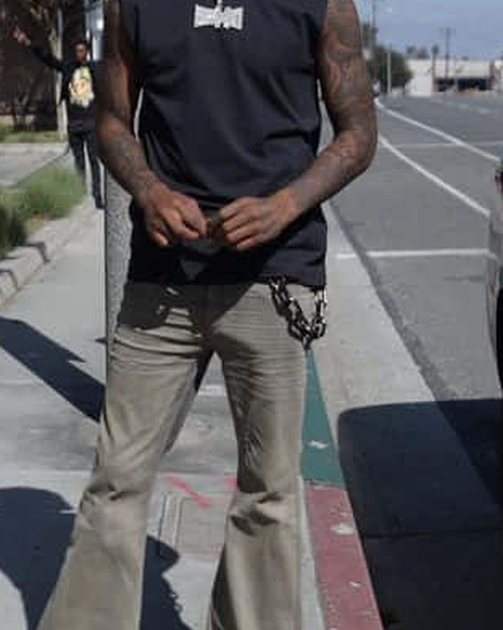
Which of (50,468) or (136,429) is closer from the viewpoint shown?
(136,429)

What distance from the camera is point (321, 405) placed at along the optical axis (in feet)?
24.2

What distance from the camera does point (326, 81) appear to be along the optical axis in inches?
134

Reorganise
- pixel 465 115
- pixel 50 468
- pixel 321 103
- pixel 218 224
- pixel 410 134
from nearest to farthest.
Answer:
1. pixel 218 224
2. pixel 321 103
3. pixel 50 468
4. pixel 410 134
5. pixel 465 115

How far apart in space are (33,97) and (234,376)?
3480cm

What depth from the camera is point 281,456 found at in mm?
3473

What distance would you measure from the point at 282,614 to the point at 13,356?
5.23 m

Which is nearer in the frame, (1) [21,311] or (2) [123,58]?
(2) [123,58]

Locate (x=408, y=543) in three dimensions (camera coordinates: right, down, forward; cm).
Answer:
(59, 85, 599)

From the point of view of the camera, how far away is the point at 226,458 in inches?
256

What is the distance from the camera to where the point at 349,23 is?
11.1 ft

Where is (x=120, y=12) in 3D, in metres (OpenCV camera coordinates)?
(-0.29, -0.66, 3.43)

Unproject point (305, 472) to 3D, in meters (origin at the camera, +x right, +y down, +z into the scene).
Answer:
(0.21, 0.61, 6.14)

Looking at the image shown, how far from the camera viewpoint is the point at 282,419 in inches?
136

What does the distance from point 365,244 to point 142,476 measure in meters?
11.2

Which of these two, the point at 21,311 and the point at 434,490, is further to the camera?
the point at 21,311

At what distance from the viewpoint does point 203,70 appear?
10.9ft

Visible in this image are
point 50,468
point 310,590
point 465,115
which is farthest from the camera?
point 465,115

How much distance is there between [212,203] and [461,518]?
3.25 meters

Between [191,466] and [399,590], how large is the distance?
1.18 m

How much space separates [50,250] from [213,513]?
7.81 meters

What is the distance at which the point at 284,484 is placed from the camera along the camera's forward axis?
349 cm

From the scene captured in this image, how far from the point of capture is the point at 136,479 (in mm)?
3481
